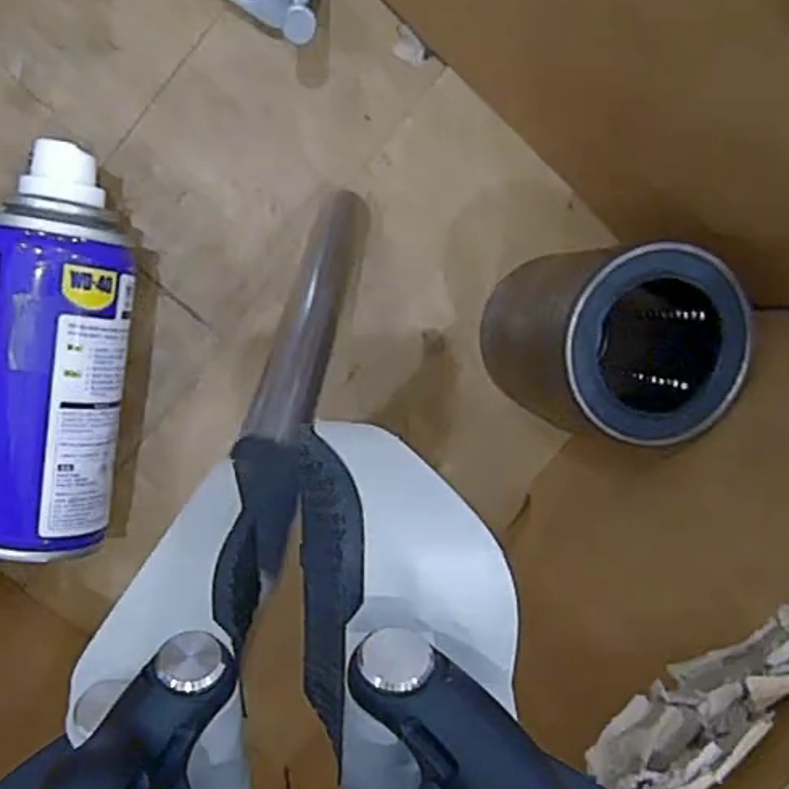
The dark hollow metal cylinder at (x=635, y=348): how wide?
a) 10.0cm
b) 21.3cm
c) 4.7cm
c)
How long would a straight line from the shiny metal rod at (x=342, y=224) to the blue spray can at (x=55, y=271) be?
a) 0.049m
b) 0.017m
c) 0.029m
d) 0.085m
d)
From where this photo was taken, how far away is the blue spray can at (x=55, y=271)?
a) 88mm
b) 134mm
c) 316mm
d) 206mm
d)
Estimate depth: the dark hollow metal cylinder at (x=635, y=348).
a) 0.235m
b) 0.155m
a)
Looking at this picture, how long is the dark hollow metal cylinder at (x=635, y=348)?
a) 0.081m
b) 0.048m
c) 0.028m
a)
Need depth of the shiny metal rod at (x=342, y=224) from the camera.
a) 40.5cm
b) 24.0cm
b)
